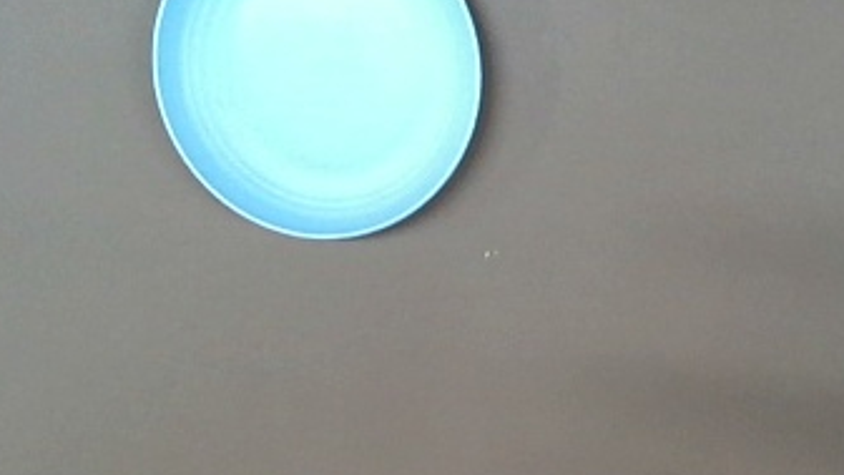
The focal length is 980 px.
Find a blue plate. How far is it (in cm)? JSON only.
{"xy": [320, 81], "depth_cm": 59.8}
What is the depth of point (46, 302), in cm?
65.4
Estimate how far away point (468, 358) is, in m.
0.646
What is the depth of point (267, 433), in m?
0.669
